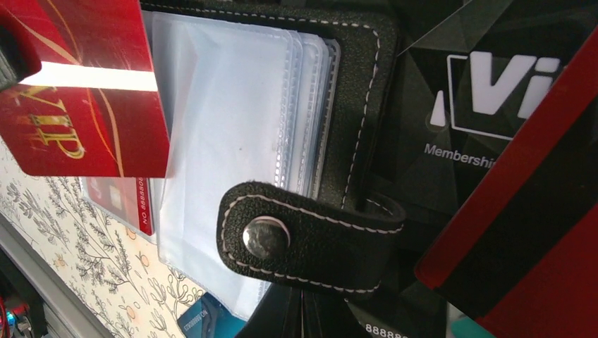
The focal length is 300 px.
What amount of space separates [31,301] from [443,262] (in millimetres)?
369

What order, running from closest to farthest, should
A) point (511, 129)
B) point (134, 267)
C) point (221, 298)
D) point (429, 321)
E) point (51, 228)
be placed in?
1. point (511, 129)
2. point (429, 321)
3. point (221, 298)
4. point (134, 267)
5. point (51, 228)

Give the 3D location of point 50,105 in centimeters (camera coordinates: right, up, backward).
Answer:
(-8.0, 2.1, -9.5)

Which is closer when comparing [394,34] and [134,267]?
[394,34]

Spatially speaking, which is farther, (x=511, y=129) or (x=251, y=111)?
(x=251, y=111)

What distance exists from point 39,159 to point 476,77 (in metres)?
0.137

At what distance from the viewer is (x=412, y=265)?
7.9cm

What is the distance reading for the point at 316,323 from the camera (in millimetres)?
60

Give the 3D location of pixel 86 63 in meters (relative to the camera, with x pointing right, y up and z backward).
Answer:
(-0.064, 0.032, -0.089)

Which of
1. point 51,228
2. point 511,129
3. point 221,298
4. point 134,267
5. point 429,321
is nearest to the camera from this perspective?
point 511,129

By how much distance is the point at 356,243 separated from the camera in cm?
6.3

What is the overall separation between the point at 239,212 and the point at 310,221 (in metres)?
0.015

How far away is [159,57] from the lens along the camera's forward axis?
99 mm

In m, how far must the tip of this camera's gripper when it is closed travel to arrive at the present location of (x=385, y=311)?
0.025

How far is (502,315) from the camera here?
0.069 metres

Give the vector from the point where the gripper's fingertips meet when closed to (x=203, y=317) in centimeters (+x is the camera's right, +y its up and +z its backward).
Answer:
(-4.8, -3.5, -4.7)

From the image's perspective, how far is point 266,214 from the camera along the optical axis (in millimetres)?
61

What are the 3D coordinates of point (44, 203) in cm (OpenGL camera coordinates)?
(-19.2, -2.4, -22.4)

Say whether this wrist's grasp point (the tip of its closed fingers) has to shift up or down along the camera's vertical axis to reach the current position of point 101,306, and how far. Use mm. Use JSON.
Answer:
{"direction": "down", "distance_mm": 64}

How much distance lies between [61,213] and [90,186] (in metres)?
0.087

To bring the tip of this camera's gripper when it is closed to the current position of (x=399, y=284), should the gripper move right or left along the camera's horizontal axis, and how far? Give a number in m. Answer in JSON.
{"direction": "right", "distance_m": 0.025}

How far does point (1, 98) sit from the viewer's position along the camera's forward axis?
93 mm

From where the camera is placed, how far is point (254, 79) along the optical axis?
7.9 centimetres

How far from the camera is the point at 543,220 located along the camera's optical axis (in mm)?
60

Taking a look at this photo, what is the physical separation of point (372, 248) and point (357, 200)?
17 mm

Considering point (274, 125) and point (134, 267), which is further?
point (134, 267)

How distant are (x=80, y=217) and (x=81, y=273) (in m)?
0.054
